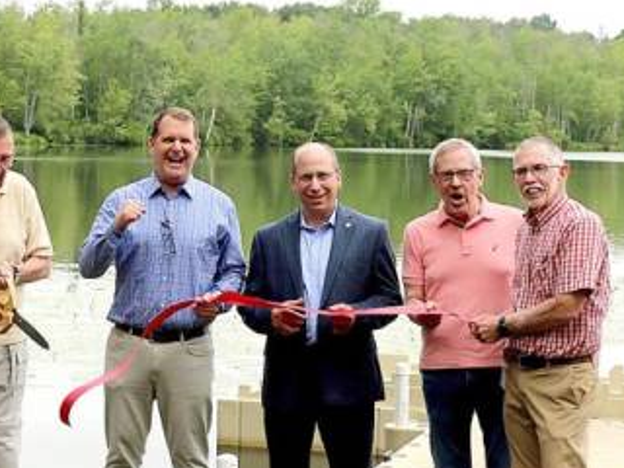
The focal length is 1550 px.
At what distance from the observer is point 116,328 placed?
6893 mm

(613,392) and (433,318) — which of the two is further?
(613,392)

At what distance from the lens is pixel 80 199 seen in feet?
156

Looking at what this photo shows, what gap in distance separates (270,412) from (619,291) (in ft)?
81.3

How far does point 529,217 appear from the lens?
6454 mm

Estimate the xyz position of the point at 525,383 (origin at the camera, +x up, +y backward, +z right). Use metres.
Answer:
(-0.60, -6.31, 0.85)

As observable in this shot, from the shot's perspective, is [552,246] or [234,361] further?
[234,361]

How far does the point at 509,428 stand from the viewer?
21.1 feet

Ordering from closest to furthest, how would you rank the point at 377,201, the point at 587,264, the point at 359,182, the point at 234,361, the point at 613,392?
the point at 587,264, the point at 613,392, the point at 234,361, the point at 377,201, the point at 359,182

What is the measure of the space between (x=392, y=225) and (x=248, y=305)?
34.9 m

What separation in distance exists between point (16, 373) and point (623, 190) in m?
60.8

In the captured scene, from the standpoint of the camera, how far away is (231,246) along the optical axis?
7.01 meters

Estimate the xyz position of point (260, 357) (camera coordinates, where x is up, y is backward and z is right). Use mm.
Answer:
(-1718, -21536, -714)

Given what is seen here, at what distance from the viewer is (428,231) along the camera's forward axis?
7.00m

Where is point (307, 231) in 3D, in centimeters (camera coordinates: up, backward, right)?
(1, -689, -2)

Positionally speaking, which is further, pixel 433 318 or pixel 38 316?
pixel 38 316

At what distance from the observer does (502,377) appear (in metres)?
6.88

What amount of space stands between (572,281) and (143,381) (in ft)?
6.47

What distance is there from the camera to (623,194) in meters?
63.4

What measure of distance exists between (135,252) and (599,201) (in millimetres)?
51915

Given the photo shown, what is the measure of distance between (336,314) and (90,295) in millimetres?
21062

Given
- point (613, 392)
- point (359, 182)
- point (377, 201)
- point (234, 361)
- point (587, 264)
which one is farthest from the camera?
point (359, 182)

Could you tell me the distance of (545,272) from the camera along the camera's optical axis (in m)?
6.28
